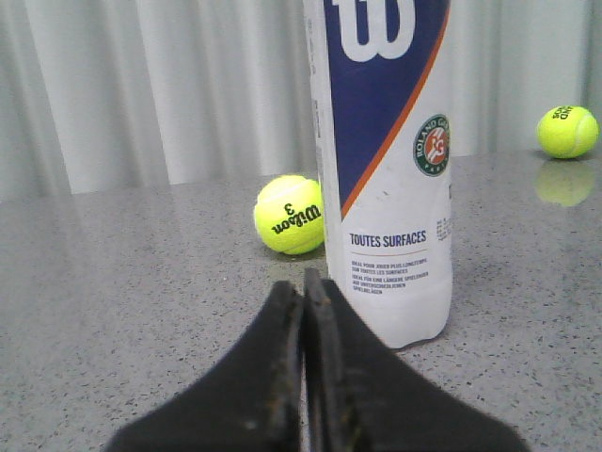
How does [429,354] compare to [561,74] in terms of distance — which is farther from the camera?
[561,74]

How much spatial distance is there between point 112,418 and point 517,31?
0.65 metres

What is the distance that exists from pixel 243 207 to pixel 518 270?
0.975 feet

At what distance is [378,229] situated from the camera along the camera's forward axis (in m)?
0.23

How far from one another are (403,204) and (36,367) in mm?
234

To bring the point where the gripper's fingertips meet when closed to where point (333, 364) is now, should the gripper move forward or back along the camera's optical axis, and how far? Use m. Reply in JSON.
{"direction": "back", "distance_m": 0.042}

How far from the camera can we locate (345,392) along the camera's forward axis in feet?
0.21

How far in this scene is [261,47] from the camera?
23.44 inches

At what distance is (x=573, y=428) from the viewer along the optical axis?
20.1 centimetres

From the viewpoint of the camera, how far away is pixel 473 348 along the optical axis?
25.6 centimetres

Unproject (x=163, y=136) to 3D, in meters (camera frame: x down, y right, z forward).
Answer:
(-0.097, -0.189, 0.637)

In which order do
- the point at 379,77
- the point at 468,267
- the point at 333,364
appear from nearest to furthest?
1. the point at 333,364
2. the point at 379,77
3. the point at 468,267

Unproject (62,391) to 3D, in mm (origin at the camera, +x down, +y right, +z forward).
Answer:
(100, -130, 255)

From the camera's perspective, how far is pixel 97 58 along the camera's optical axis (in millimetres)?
614

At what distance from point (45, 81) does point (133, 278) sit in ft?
1.18

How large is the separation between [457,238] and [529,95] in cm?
36.3

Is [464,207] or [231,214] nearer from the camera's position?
[464,207]

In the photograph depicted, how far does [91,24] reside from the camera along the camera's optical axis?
60.0 cm

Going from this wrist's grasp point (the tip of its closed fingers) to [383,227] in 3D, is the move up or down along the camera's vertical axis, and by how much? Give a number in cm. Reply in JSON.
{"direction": "up", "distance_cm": 2.3}

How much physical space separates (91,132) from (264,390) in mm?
645

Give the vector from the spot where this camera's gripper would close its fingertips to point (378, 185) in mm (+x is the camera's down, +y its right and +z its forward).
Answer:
(-44, 38, 110)

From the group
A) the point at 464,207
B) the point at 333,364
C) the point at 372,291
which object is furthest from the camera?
the point at 464,207

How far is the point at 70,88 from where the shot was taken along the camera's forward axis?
23.90 inches

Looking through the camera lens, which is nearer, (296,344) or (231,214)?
(296,344)

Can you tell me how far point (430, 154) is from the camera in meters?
0.22

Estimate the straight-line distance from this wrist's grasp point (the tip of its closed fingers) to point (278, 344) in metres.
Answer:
0.04

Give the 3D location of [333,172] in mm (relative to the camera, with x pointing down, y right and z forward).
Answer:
(-17, 16, 236)
